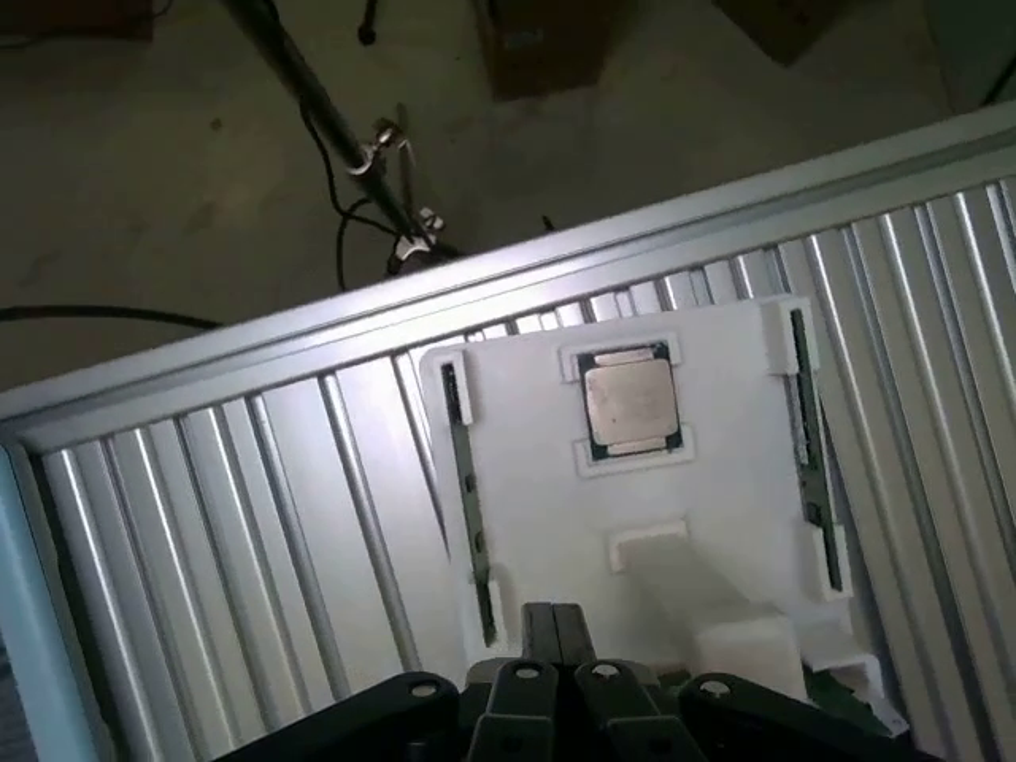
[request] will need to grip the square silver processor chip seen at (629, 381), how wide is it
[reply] 44 mm.
